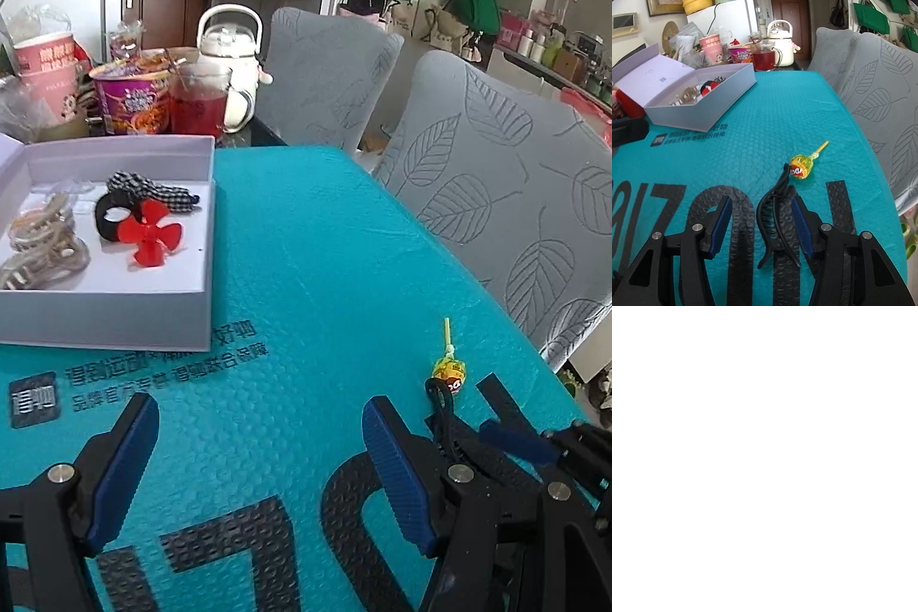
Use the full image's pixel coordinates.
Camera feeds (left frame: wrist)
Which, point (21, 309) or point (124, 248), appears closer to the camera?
point (21, 309)

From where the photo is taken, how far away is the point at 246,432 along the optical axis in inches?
8.26

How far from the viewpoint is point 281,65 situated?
779mm

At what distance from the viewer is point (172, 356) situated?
0.233 meters

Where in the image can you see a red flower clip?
(151, 242)

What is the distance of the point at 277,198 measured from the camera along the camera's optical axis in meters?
0.374

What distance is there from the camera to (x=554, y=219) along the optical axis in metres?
0.386

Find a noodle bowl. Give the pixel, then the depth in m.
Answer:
(133, 97), 0.398 m

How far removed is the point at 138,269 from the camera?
10.78 inches

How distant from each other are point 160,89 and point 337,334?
1.351ft

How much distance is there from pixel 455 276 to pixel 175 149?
30.8cm

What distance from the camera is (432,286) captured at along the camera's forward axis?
1.071 feet

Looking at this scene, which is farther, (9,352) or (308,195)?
(308,195)

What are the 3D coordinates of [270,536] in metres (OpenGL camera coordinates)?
(-0.015, -0.125, -0.171)

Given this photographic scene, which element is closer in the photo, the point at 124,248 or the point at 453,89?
the point at 124,248

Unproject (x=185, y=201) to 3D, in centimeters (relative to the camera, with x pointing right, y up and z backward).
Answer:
(-11.0, 9.8, -31.9)

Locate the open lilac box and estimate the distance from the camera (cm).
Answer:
(67, 310), 19.1 cm

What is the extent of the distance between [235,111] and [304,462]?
0.452 metres

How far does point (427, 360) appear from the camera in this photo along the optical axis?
27.3 cm

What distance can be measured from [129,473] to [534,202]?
1.658 ft
